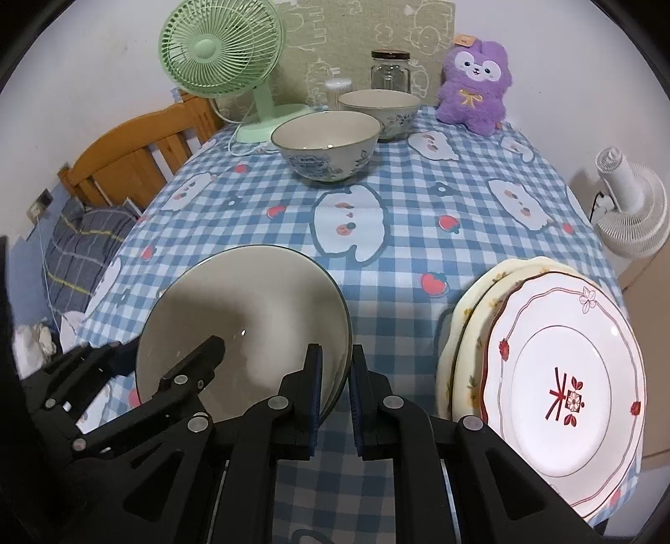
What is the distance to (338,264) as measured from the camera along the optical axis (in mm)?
229

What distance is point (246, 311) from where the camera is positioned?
0.556ft

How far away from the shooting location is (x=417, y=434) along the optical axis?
0.06 meters

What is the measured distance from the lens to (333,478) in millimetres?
136

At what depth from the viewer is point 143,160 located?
1.946 feet

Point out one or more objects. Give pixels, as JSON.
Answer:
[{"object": "purple plush toy", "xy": [475, 84]}, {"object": "glass jar", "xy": [390, 71]}, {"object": "green fan", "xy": [222, 55]}]

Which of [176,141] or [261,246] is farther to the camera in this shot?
[176,141]

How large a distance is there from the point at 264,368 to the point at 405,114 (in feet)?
1.15

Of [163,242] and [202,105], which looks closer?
[163,242]

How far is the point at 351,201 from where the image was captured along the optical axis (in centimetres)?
27.4

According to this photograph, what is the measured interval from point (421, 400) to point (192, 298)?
0.555 ft

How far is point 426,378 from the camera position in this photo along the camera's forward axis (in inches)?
6.53

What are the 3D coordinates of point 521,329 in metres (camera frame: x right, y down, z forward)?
(0.121, 0.027, 0.132)

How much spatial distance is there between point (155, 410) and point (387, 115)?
0.38m

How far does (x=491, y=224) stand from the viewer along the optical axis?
0.24m

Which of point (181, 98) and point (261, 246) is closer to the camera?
point (261, 246)

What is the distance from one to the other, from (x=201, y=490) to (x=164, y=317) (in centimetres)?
12.5

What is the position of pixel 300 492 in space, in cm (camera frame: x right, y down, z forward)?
(-2.1, 13.7, 13.1)
